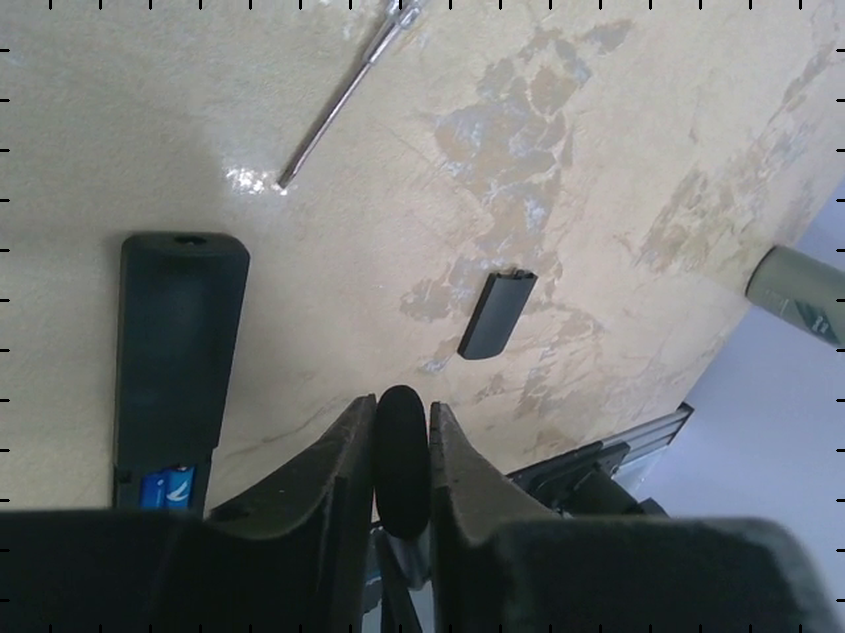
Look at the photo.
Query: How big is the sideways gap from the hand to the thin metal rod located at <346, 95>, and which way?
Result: Left: 2.0 centimeters
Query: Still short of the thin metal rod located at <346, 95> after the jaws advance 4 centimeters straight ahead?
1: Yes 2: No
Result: 1
